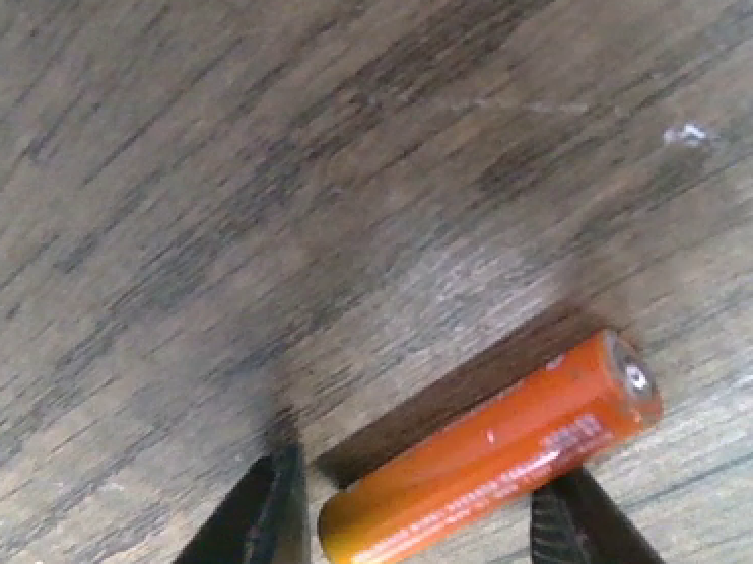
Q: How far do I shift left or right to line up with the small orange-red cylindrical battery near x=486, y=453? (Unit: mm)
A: 3 to the right
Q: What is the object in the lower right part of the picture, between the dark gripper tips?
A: An orange-red battery
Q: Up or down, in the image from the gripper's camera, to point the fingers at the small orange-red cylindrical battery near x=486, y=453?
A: up
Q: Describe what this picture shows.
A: An orange-red cylindrical battery lies on a brownish-grey wood-grain surface between the dark tips of a gripper.
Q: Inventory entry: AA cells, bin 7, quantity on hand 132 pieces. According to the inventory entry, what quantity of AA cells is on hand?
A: 132 pieces
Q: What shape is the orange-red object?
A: Cylinder
